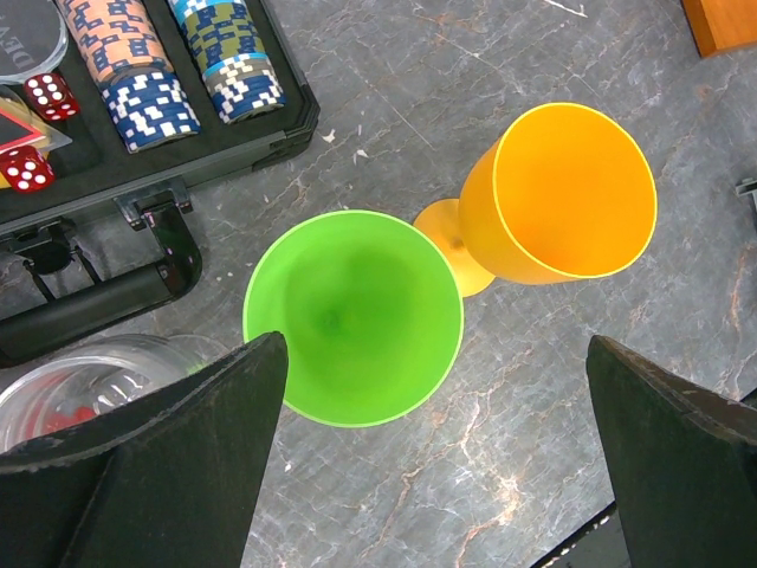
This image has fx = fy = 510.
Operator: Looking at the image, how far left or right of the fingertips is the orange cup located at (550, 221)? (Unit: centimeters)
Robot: Right: 6.5cm.
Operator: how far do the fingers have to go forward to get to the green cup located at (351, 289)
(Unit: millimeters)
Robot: 93mm.
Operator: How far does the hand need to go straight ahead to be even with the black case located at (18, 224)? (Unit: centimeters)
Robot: 10.8cm.
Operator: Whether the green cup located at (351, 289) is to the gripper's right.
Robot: No.
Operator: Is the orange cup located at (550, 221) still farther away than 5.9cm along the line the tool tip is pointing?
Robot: Yes.
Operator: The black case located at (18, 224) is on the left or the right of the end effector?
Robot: Left.
